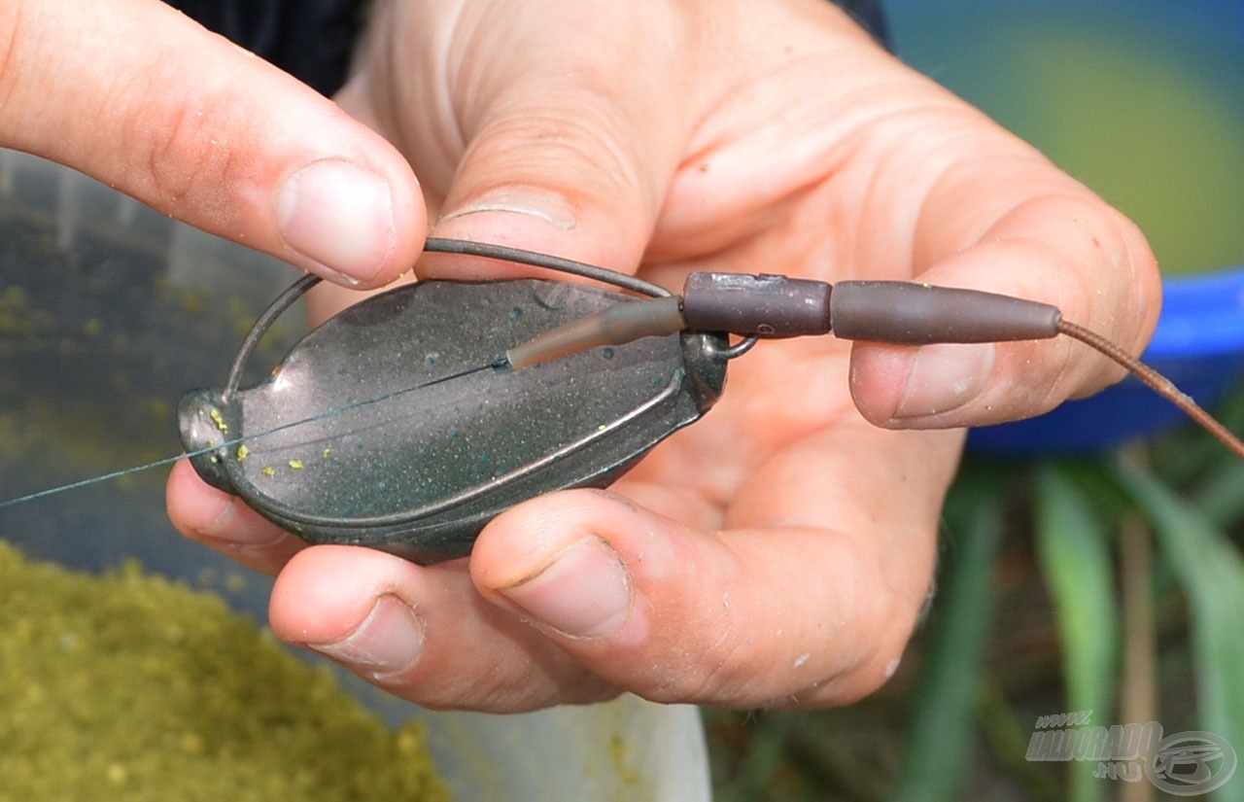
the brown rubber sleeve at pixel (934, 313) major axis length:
2.3 cm.
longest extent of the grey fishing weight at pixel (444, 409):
6.1 cm.
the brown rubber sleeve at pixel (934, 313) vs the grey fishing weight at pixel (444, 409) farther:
The grey fishing weight.
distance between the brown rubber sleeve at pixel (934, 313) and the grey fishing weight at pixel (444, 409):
6.0 cm.
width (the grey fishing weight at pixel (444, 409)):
3.5 cm.
